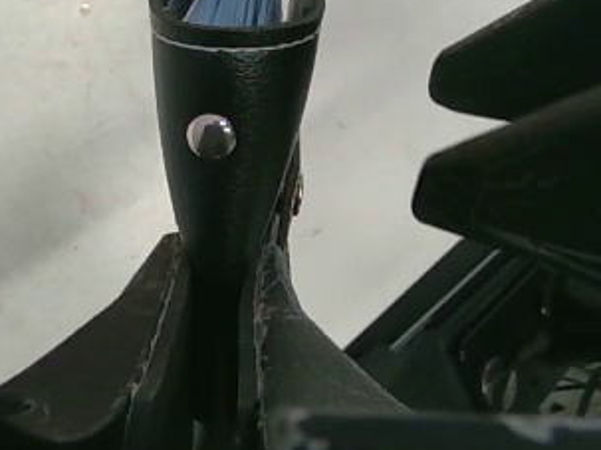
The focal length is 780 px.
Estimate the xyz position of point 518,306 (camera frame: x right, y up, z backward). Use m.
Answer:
(0.125, -0.046, -0.462)

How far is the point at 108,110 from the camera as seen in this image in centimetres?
30.8

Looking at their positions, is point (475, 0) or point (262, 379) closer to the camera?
point (262, 379)

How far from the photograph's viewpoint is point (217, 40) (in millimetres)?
102

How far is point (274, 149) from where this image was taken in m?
0.11

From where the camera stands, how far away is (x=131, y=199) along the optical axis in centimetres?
31.3

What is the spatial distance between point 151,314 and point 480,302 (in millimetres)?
368

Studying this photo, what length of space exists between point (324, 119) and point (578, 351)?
0.21 meters

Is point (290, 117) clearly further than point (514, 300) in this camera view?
No

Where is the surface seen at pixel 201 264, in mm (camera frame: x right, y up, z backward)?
(-15, -6, -120)

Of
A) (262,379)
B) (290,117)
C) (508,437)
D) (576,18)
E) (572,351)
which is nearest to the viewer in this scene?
(508,437)

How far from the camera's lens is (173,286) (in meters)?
0.12

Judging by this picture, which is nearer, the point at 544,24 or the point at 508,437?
the point at 508,437

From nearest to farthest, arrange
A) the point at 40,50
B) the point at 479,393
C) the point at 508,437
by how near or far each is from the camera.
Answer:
the point at 508,437 → the point at 40,50 → the point at 479,393

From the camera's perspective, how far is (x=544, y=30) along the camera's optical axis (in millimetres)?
181

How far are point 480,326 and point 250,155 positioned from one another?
354 mm

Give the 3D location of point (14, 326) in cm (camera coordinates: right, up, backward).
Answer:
(-10.3, -3.6, -27.8)

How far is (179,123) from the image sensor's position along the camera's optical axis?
0.11 m

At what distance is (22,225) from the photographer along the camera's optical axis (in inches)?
11.12

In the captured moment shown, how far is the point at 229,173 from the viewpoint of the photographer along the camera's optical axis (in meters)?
0.11

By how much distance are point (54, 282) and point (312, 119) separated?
15.3cm

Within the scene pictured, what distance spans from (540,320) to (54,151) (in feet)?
1.01

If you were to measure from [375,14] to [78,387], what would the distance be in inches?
14.53
